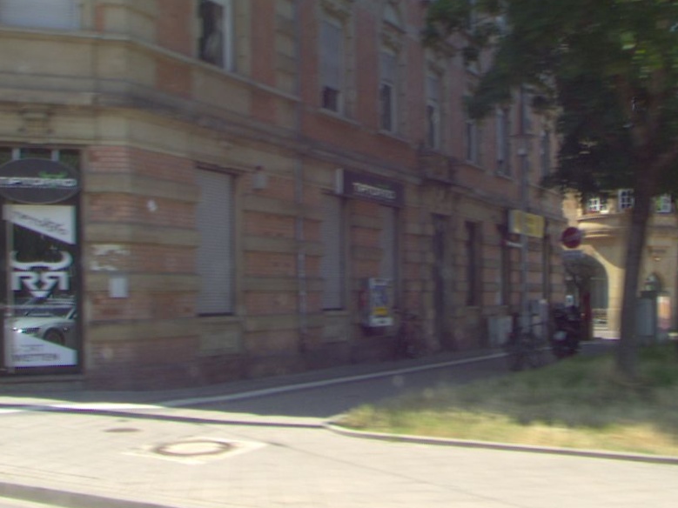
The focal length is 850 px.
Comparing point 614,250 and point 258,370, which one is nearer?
point 258,370

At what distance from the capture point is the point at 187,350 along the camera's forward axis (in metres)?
13.5

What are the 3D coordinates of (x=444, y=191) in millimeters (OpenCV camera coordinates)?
(2745, -1544, 22171)

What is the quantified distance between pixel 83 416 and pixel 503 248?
64.2 feet

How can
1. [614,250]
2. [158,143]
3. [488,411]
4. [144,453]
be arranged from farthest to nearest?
[614,250] > [158,143] > [488,411] > [144,453]

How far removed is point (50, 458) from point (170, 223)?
19.8 ft

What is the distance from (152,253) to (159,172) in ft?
3.90

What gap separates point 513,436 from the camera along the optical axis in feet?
27.0

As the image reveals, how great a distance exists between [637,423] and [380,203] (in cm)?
1151

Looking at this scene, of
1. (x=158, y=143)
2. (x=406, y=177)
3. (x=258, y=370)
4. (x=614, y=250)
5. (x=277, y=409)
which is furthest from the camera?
(x=614, y=250)

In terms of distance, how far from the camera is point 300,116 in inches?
661

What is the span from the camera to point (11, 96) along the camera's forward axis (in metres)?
11.9

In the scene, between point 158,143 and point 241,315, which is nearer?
point 158,143

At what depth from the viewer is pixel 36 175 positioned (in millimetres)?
12178

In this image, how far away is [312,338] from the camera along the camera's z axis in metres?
16.9

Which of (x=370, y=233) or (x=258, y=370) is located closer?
(x=258, y=370)

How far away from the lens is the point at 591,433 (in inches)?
328

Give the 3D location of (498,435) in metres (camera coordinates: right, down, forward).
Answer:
(1.57, 1.72, 8.30)

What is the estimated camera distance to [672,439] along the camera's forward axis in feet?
26.4

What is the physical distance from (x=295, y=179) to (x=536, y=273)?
15.1m

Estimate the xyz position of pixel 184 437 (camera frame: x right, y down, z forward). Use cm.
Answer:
(-159, 182, 876)

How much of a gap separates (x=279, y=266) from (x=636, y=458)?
9318 millimetres

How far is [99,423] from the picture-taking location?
9.44 meters
